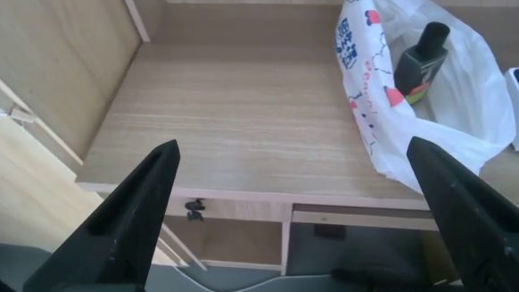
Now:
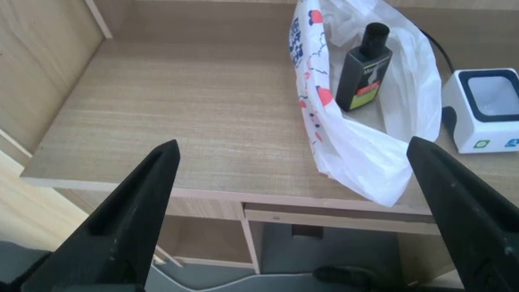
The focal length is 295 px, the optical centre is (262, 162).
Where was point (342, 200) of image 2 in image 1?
[403, 200]
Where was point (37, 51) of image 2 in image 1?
[86, 55]
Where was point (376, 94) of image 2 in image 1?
[425, 93]
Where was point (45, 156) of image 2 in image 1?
[97, 161]
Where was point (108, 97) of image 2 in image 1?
[153, 101]
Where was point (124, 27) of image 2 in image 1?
[160, 30]
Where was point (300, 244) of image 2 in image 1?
[324, 245]
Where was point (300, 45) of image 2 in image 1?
[352, 46]
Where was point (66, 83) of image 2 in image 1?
[109, 87]
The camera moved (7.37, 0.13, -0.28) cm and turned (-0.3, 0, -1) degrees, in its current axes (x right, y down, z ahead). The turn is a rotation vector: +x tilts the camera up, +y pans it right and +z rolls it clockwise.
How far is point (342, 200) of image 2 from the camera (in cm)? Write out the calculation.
Same point in image 1: (403, 200)
Lens distortion: small
With the camera's turn undone = (403, 200) rotated by (0.3, 0, 1) degrees = (402, 201)
Shift in x = 402 − 342 = 60 px
Pixels from centre = 402 − 262 = 140 px
Depth = (focal length × move right − pixels from centre × move ahead) ÷ shift = (295 × 7.37 − 140 × (-0.28)) ÷ 60 = (2174.15 − (-39.2)) ÷ 60 = 2213.35 ÷ 60 = 36.9 cm
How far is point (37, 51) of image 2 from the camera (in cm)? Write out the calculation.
Same point in image 1: (86, 55)
Lens distortion: small
With the camera's turn undone = (86, 55) rotated by (0.3, 0, 1) degrees = (88, 50)
Shift in x = 88 − 37 = 51 px
Pixels from centre = 88 − 262 = -174 px
Depth = (focal length × move right − pixels from centre × move ahead) ÷ shift = (295 × 7.37 − (-174) × (-0.28)) ÷ 51 = (2174.15 − 48.72) ÷ 51 = 2125.43 ÷ 51 = 41.7 cm
